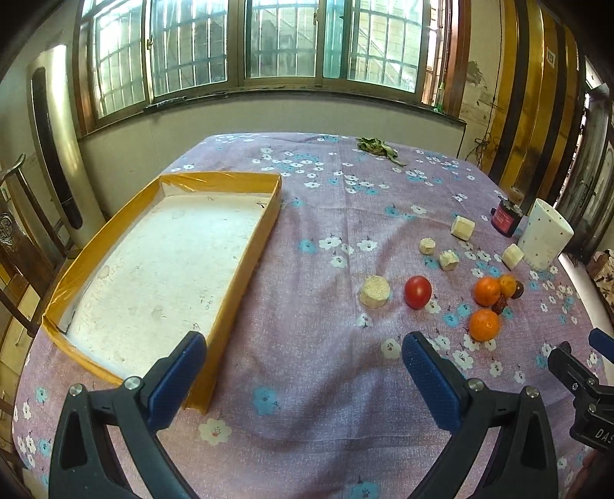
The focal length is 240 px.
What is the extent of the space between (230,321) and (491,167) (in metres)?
1.73

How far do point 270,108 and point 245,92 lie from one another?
17.8cm

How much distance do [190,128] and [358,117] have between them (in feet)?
3.25

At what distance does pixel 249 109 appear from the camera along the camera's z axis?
3.555ft

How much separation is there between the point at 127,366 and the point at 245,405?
11.9cm

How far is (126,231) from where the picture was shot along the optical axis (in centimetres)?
28.6

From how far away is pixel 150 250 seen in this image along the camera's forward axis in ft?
0.88

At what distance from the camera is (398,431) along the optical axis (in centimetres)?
13.6

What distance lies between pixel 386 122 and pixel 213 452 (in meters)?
1.46

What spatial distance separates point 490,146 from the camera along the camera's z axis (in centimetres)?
102.3

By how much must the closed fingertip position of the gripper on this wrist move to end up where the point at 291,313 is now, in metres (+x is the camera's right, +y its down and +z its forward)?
(-0.011, 0.010, 0.083)

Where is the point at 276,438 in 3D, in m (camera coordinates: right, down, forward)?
(-0.019, 0.124, 0.134)

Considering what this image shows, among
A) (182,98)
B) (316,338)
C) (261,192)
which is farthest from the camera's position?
(182,98)

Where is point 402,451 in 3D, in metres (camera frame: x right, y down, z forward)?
(0.075, 0.141, 0.124)

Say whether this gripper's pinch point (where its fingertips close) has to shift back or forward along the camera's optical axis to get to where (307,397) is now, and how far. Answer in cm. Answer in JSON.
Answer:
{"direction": "forward", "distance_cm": 2.8}

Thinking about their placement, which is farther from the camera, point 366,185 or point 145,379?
point 366,185

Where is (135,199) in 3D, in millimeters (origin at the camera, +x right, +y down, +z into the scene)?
(-266, -102, 296)

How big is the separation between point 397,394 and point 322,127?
1323 mm

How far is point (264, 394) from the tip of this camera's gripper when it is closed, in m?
0.08

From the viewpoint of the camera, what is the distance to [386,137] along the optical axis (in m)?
1.16

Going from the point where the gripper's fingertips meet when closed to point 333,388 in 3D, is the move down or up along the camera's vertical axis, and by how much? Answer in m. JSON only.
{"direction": "down", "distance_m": 0.062}

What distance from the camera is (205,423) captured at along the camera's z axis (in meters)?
0.14

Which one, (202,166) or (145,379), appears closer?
(145,379)

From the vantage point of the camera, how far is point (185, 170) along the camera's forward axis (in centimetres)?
44.1

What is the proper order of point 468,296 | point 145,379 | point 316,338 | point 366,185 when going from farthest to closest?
point 366,185, point 468,296, point 316,338, point 145,379

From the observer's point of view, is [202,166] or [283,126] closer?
[202,166]

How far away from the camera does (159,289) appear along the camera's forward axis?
22.4 centimetres
